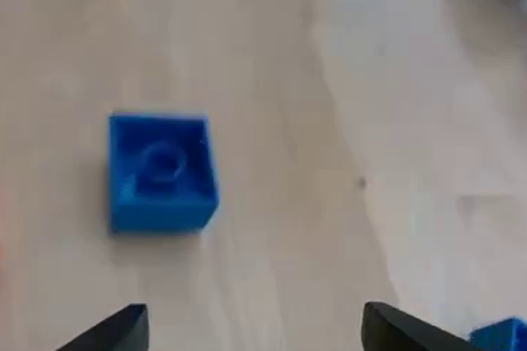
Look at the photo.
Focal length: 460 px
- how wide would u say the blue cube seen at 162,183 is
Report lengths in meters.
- 0.032 meters
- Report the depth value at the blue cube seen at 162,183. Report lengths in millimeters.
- Its depth is about 138 millimeters.
